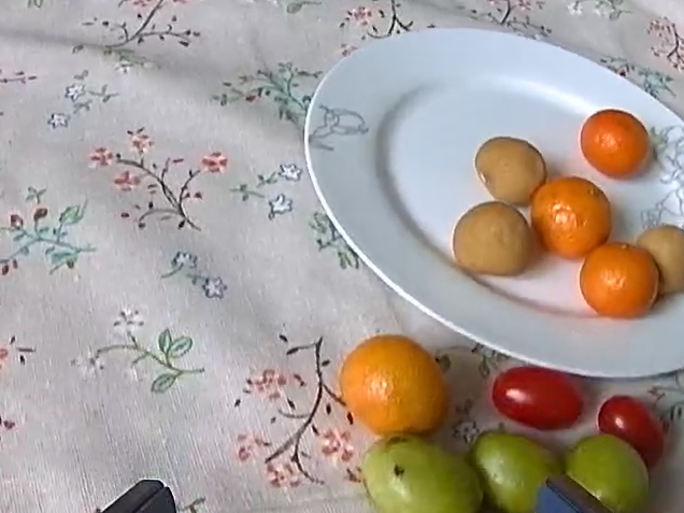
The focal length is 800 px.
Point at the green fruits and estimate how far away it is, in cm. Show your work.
Location: (425, 486)
Opposite edges: (369, 497), (474, 470)
Span in the image = √((474 − 369)² + (497 − 470)²) = 108 px
Real span ≈ 3.1 cm
Depth = focal length × real span ÷ span in the image = 800 × 3.1 ÷ 108 = 23.0 cm
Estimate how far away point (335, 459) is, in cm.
24.3
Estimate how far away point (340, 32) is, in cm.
38.0
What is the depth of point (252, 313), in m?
0.270
